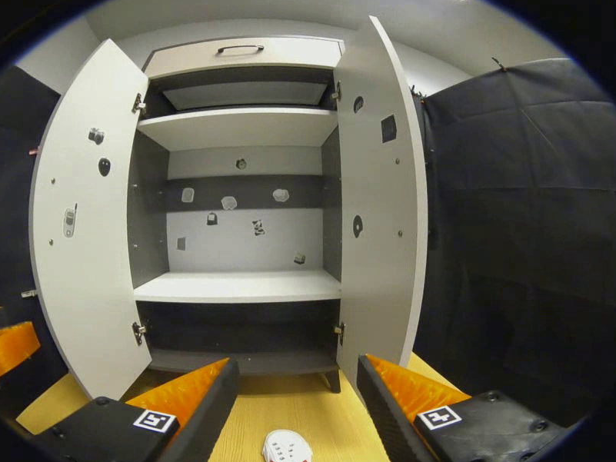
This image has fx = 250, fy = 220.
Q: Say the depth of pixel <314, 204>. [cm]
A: 75.4 cm or so.
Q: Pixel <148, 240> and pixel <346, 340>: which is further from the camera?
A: Pixel <148, 240>.
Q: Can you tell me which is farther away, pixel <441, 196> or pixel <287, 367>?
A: Pixel <441, 196> is further away.
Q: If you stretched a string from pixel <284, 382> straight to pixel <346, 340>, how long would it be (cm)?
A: Roughly 28.5 cm in a straight line.
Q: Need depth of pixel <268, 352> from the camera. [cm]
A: About 53.7 cm.
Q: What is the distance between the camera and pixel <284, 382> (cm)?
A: I'd say 55.2 cm.
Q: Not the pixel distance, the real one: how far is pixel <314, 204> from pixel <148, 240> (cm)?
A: It comes to 49.4 cm.
